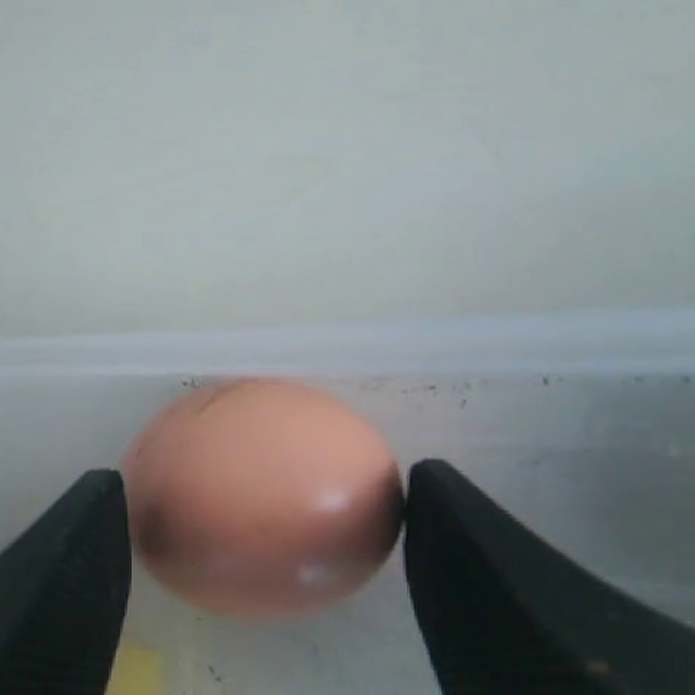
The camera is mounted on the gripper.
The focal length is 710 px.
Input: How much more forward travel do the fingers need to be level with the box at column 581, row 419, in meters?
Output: 0.021 m
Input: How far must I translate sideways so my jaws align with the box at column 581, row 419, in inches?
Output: Right: 2.4 in
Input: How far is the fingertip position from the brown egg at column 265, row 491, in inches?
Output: 0.4 in
